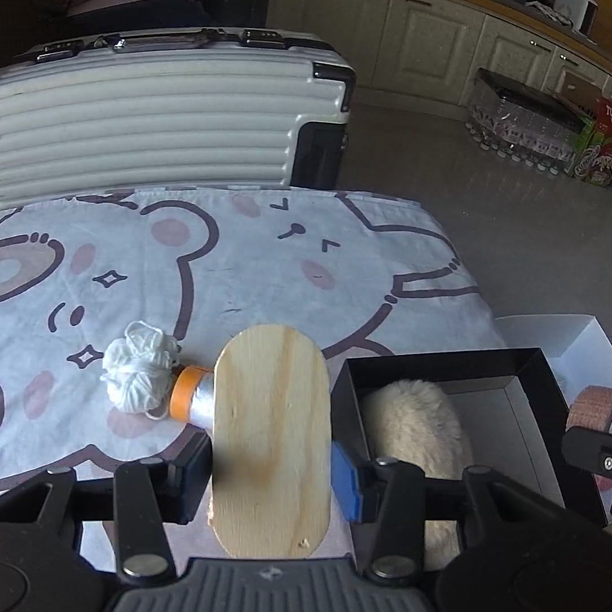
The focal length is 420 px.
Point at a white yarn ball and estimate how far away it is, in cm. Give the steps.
Location: (137, 376)
Opposite edges: (128, 413), (149, 324)
Apparent size = sqrt((149 - 128)**2 + (413 - 324)**2) = 91 px
Physical size ~ 7.3 cm
Depth = focal length * physical size / apparent size = 420 * 7.3 / 91 = 33.7 cm
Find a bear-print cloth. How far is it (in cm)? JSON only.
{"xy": [157, 249], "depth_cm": 44.9}
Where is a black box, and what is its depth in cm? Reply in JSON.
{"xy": [451, 368], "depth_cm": 33.0}
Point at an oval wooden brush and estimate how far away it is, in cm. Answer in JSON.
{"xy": [271, 430], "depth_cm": 14.2}
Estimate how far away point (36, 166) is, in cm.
44.4
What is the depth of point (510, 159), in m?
1.145
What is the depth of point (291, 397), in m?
0.145
